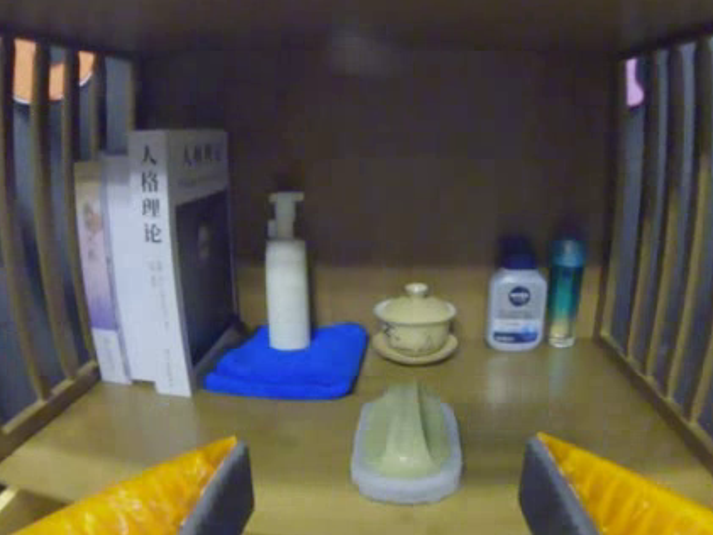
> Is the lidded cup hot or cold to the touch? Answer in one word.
Unknown
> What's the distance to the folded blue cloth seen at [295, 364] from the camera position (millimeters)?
534 mm
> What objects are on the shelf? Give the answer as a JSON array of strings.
["books", "folded blue cloth", "white pump bottle", "lidded cup on a saucer", "white bottle with a dark cap", "teal bottle", "brush with a handle"]
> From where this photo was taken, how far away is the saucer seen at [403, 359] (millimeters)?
551 mm
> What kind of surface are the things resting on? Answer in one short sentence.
They are on a brown wooden shelf with slatted sides.
